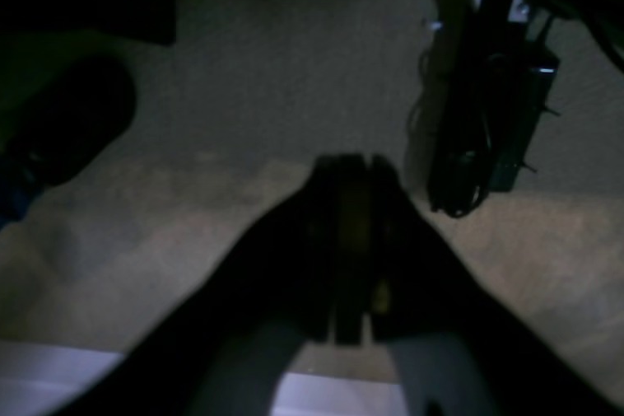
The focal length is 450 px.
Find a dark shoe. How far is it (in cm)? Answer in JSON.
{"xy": [70, 115], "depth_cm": 63.9}
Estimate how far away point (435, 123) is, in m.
0.693
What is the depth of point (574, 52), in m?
0.647
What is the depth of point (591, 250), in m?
0.896
